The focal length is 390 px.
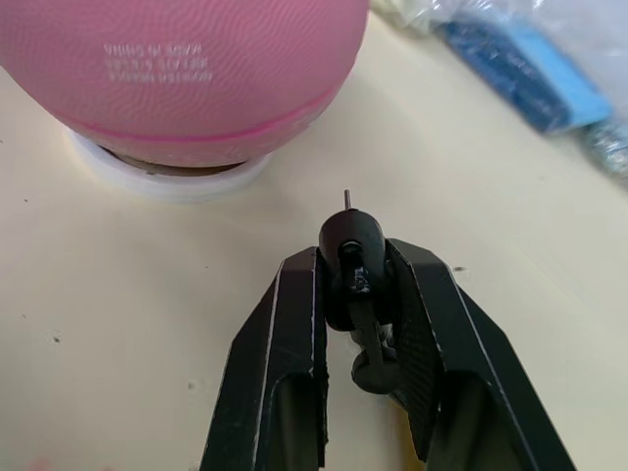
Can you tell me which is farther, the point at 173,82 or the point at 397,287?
the point at 173,82

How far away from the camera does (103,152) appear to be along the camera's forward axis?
0.696ft

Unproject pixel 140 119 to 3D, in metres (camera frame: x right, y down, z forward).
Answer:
(-0.060, -0.040, 0.131)

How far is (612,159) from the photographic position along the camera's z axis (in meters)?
0.395

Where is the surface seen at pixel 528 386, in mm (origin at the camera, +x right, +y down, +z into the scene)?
(34, 24, 60)

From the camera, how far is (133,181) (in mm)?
209

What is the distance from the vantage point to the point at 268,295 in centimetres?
7.3

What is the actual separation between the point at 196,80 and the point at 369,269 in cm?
8.4

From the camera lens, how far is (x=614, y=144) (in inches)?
15.52

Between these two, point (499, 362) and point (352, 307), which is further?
point (352, 307)

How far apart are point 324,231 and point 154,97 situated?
0.244 feet

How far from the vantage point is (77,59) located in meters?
0.115

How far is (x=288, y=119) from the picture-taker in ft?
0.519

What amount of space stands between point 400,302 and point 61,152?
21.5 cm

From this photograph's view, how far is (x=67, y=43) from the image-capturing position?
112 millimetres

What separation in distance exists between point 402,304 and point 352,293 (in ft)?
0.035

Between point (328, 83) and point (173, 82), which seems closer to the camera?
point (173, 82)
